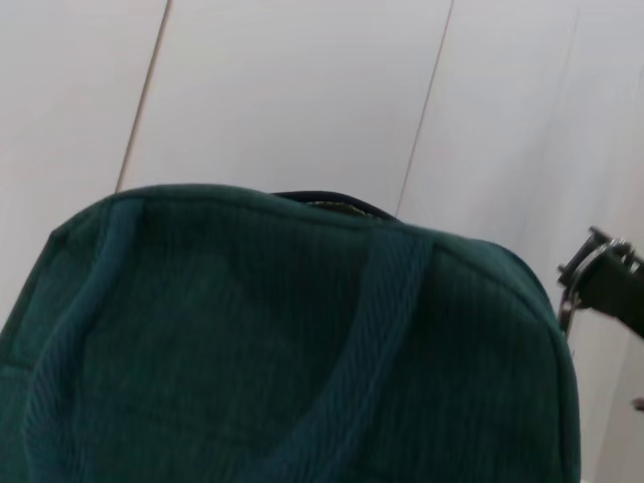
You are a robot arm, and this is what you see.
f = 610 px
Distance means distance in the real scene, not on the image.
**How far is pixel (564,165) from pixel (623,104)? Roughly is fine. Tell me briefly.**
Roughly 0.27 m in a straight line.

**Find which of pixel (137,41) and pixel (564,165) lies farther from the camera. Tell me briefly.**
Looks like pixel (564,165).

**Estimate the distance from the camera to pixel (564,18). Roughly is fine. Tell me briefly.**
About 0.99 m from the camera.

